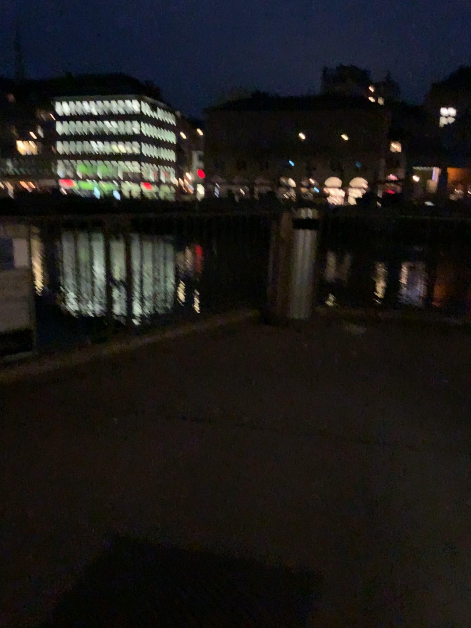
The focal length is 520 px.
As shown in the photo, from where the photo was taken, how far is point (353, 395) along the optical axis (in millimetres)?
3535

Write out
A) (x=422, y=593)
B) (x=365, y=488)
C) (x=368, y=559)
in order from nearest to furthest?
(x=422, y=593) → (x=368, y=559) → (x=365, y=488)

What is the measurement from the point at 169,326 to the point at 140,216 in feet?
3.49

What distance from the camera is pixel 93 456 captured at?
8.68 ft

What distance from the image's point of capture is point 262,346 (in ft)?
15.0

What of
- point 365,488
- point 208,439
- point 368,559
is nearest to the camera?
point 368,559

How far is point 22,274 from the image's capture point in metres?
3.63

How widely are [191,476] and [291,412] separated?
0.93 m

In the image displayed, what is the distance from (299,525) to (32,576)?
103 cm

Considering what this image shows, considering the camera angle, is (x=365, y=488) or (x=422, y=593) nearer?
(x=422, y=593)

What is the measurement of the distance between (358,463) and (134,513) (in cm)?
112

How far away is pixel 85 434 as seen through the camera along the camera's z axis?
113 inches

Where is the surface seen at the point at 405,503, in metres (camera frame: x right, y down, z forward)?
(0.74, 0.85, 2.27)

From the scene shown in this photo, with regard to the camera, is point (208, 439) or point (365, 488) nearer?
point (365, 488)

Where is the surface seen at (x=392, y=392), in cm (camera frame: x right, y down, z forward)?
(110, 59, 361)

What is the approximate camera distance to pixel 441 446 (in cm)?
279

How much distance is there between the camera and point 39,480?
2.42 metres

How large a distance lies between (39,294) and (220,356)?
58.6 inches

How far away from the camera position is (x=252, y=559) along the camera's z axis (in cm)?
194

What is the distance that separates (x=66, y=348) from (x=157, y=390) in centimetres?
87

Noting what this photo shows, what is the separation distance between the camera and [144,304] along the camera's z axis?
436 centimetres

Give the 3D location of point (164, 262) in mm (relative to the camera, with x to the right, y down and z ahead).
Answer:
(-602, -383, 4461)
